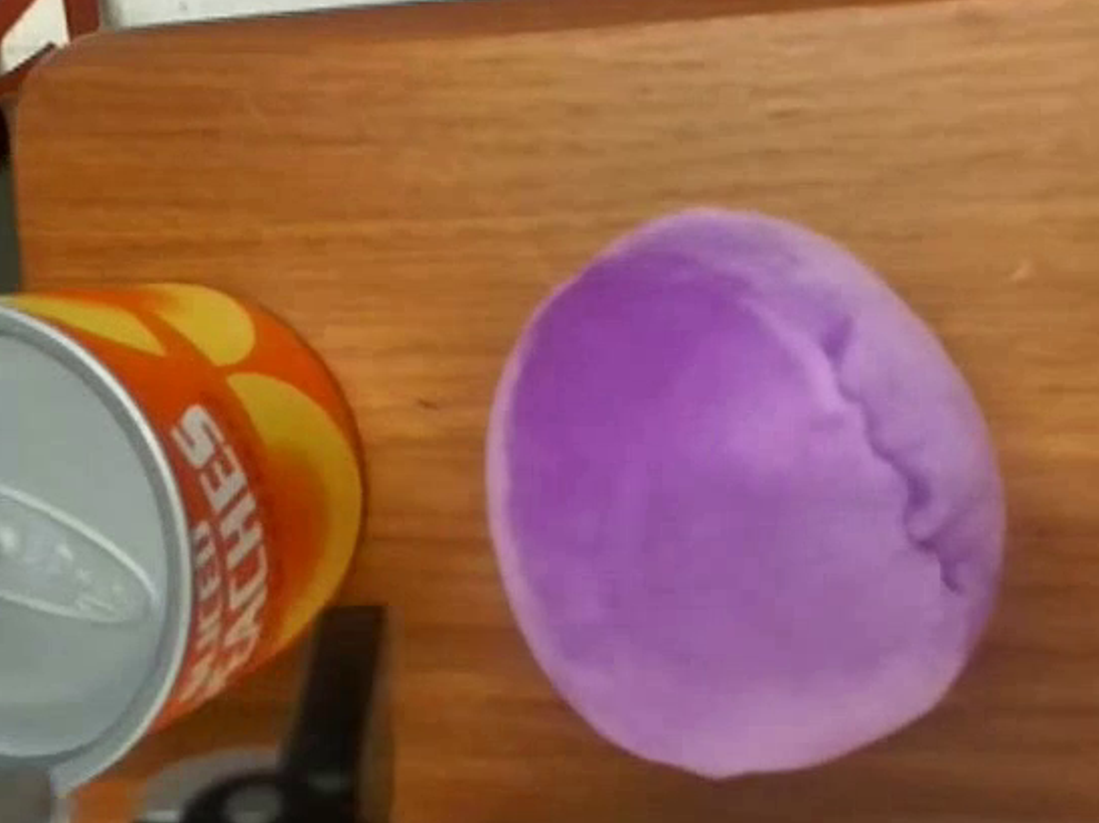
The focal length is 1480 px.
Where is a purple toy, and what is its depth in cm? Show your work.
Location: (743, 469)
Edge pixels: (613, 246), (861, 743)
Apparent span = √((861 - 613)² + (743 - 246)²) = 555 px
Physical span ≈ 6.4 cm
Distance = focal length × physical span / apparent span = 1480 × 6.4 / 555 = 17.1 cm
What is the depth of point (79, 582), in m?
0.194
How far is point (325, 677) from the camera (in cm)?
13.8
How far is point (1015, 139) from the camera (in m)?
0.194
